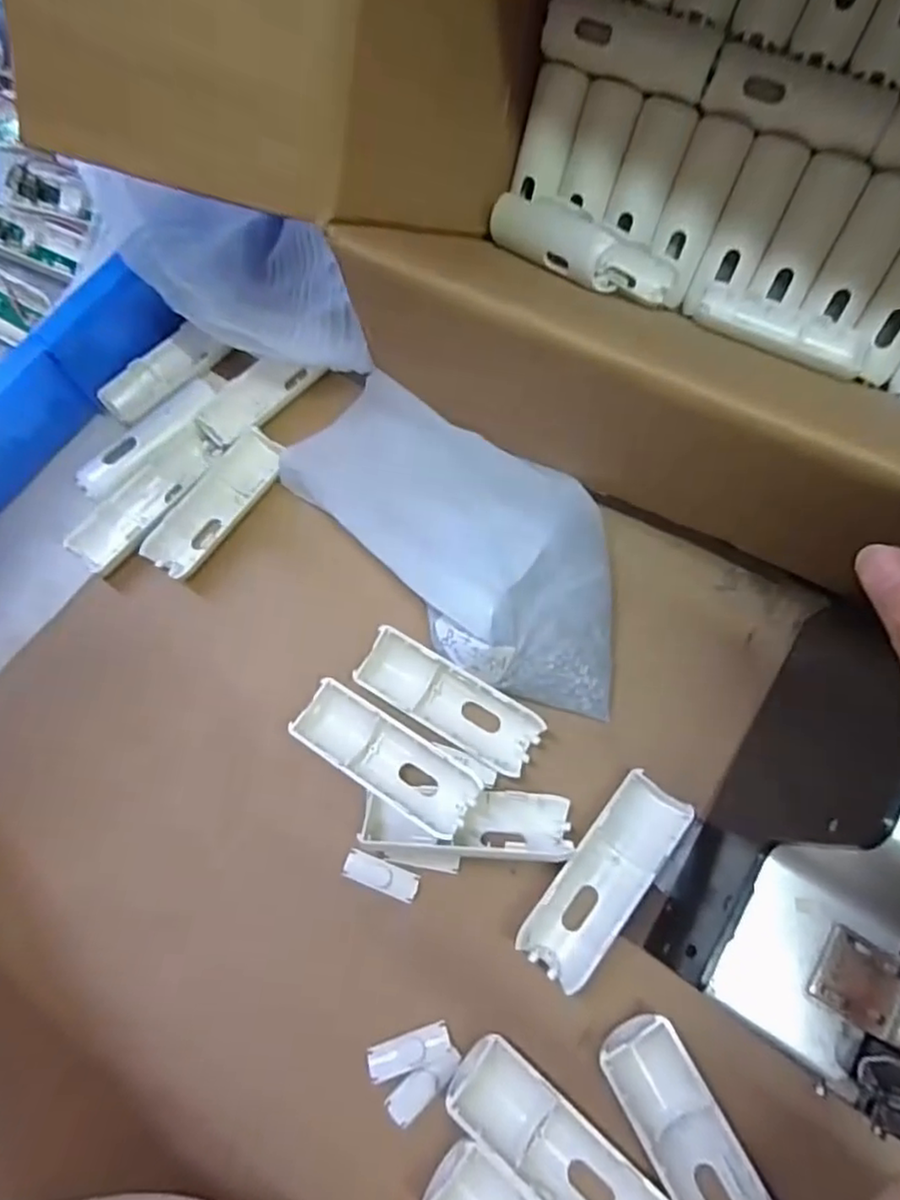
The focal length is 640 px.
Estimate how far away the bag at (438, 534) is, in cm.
33.0
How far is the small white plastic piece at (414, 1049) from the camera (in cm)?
27.0
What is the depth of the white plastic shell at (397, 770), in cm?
30.5
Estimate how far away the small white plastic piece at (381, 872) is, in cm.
29.7
